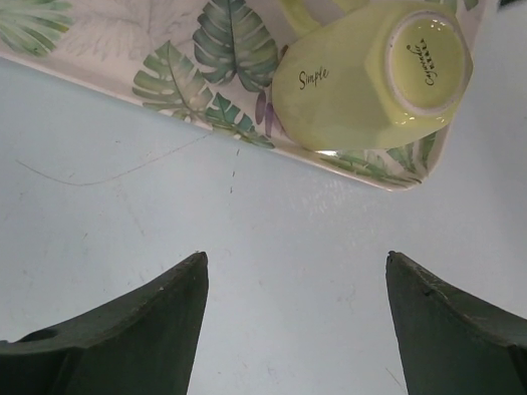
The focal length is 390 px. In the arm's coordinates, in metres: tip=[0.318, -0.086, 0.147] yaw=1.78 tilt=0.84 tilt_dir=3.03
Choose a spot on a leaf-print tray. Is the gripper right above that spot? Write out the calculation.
Leaf-print tray: at (185, 45)
Spot straight below the gripper: (235, 223)
Offset right in the picture ≈ -0.030 m
Offset up in the picture ≈ 0.116 m
Picture right, in the arm's axes = (cos(yaw), sin(yaw)) = (cos(1.78), sin(1.78)) = (-0.208, 0.978)
Picture up, in the arm's axes = (-sin(yaw), cos(yaw)) = (-0.978, -0.208)
Move = offset right × picture right + offset up × picture up = -0.030 × (-0.208, 0.978) + 0.116 × (-0.978, -0.208) = (-0.107, -0.053) m
Goal = tip + move = (0.318, -0.086) + (-0.107, -0.053) = (0.211, -0.139) m
Length of the move = √((-0.107)² + (-0.053)²) = 0.119 m
Lined up (within 0.02 m)? 0.119 ≥ 0.02, so no
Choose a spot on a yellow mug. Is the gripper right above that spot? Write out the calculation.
Yellow mug: at (376, 78)
Spot straight below the gripper: (235, 223)
Offset right in the picture ≈ 0.047 m
Offset up in the picture ≈ 0.076 m
Picture right, in the arm's axes = (cos(yaw), sin(yaw)) = (cos(1.78), sin(1.78)) = (-0.208, 0.978)
Picture up, in the arm's axes = (-sin(yaw), cos(yaw)) = (-0.978, -0.208)
Move = offset right × picture right + offset up × picture up = 0.047 × (-0.208, 0.978) + 0.076 × (-0.978, -0.208) = (-0.084, 0.030) m
Goal = tip + move = (0.318, -0.086) + (-0.084, 0.030) = (0.234, -0.056) m
Length of the move = √((-0.084)² + 0.030²) = 0.089 m
Lined up (within 0.02 m)? 0.089 ≥ 0.02, so no
